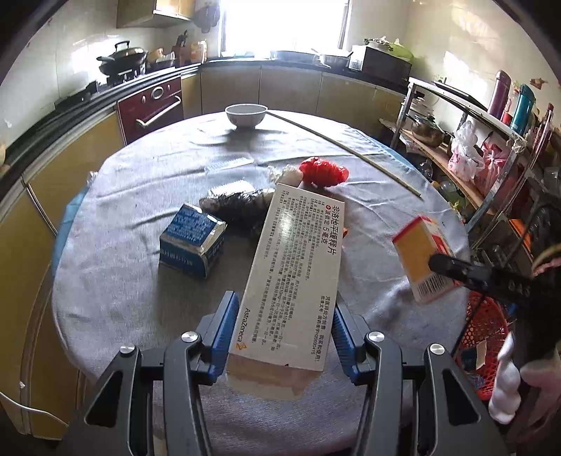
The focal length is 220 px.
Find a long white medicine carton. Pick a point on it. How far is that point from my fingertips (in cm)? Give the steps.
Where the fingertips would meet: pixel (279, 297), depth ≈ 13.1 cm
Long white medicine carton: pixel (292, 281), depth ≈ 10.3 cm
Ahead = object depth − fingertip depth = 10.3 − 13.1 = -2.8 cm
Right of the fingertips ≈ 0.6 cm
Down from the fingertips ≈ -1.6 cm
Straight-line distance = √(ahead² + right² + down²) = √((-2.8)² + 0.6² + (-1.6)²) = 3.3 cm
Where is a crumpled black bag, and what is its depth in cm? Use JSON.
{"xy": [242, 203], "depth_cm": 27.0}
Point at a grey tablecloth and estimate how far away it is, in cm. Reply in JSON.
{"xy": [115, 281], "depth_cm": 22.0}
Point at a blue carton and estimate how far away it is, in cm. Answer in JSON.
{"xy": [191, 246], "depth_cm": 21.9}
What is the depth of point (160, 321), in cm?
19.9
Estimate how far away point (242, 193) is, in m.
0.28
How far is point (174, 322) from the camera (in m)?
0.20
